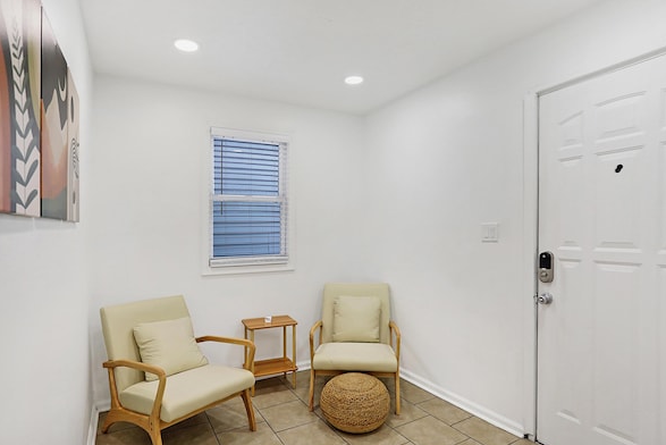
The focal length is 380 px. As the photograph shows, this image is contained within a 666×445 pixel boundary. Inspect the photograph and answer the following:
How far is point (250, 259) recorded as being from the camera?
11.6ft

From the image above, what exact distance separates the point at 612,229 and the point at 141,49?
122 inches

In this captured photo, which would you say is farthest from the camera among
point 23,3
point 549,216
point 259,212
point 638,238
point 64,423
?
point 259,212

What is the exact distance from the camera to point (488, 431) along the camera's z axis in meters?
2.56

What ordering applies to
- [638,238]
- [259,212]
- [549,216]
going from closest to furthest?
1. [638,238]
2. [549,216]
3. [259,212]

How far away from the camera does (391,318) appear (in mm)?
3623

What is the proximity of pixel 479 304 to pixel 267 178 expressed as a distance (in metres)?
2.16

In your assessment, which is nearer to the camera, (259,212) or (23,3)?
(23,3)

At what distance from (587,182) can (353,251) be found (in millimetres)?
2317

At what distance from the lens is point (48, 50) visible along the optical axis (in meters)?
1.11

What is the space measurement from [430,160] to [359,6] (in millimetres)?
1461

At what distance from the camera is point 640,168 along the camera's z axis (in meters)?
1.96

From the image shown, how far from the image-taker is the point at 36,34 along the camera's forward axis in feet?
3.22

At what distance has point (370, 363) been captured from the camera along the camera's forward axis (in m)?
2.85

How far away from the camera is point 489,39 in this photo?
8.21 ft

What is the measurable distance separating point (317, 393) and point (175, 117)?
2.61 metres

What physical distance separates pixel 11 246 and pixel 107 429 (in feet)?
7.48

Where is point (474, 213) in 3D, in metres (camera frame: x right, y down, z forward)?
(1.04, -0.06, 2.83)

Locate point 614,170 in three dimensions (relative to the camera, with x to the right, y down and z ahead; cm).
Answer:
(149, -27, 206)

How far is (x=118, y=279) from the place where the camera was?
116 inches

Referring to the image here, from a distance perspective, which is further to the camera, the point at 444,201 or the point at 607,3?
the point at 444,201

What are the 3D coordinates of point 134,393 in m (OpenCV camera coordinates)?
(-1.20, 1.03, 2.27)

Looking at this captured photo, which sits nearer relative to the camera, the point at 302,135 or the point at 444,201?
the point at 444,201
